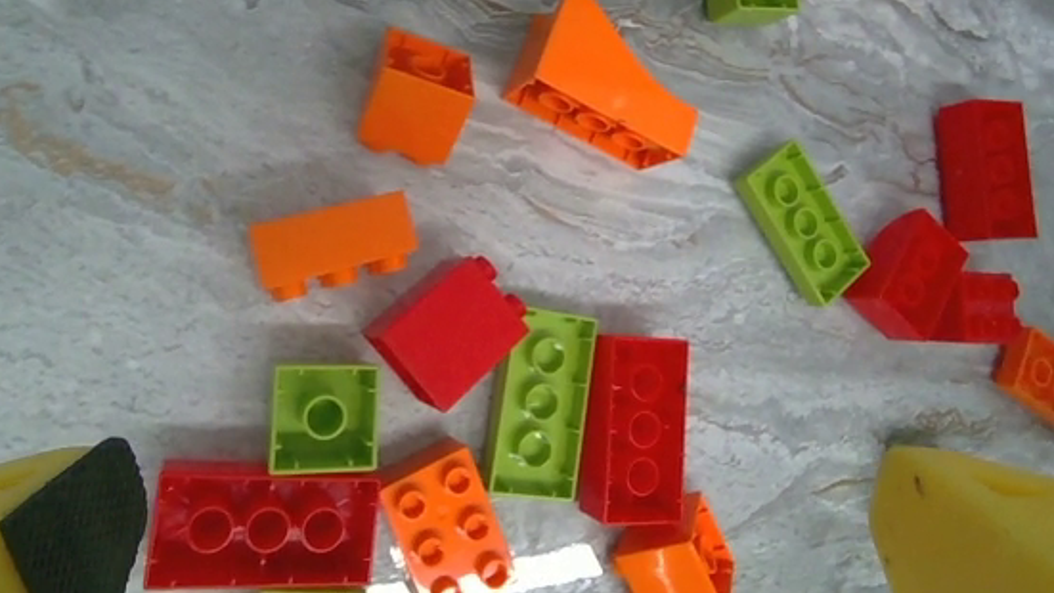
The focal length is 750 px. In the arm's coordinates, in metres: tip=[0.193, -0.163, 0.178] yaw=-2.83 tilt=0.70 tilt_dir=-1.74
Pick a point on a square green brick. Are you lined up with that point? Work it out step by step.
Square green brick: at (324, 406)
Spot straight below the gripper: (326, 394)
Gap right in the picture ≈ -0.001 m
Gap up in the picture ≈ -0.004 m
Picture right, in the arm's axes = (cos(yaw), sin(yaw)) = (cos(-2.83), sin(-2.83)) = (-0.952, -0.307)
Picture up, in the arm's axes = (-sin(yaw), cos(yaw)) = (0.307, -0.952)
Move = gap right * picture right + gap up * picture up = -0.001 * (-0.952, -0.307) + (-0.004) * (0.307, -0.952) = (0.000, 0.004) m
Target = tip + move = (0.193, -0.163) + (0.000, 0.004) = (0.193, -0.159) m
Length of the move = sqrt(0.000^2 + 0.004^2) = 0.004 m
Lined up (within 0.02 m)? 0.004 < 0.02, so yes
